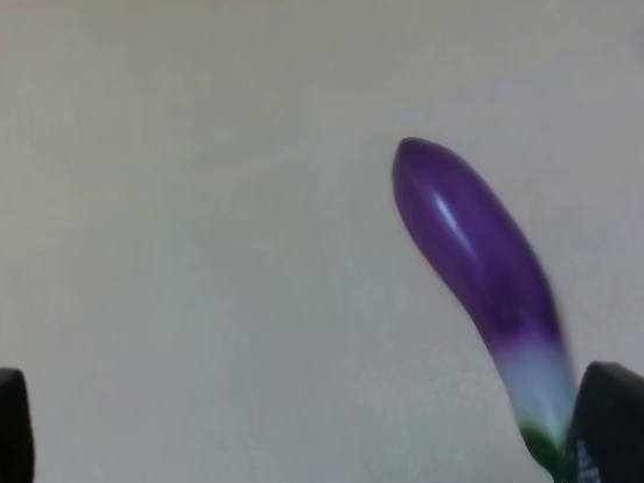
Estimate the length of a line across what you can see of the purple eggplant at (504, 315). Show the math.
Physical size ≈ 4.0 cm
Endpoints: (478, 330), (550, 291)
Size in the image = √((550 - 478)² + (330 - 291)²) = 82 px
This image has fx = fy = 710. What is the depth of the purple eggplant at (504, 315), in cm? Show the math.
Distance = focal length × physical size / size in the image = 710 × 4.0 / 82 = 34.6 cm
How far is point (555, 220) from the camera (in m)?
0.402
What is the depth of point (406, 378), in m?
0.382
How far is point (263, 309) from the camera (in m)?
0.393
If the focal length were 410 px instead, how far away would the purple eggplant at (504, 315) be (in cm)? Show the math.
Distance = focal length × physical size / size in the image = 410 × 4.0 / 82 = 20.0 cm
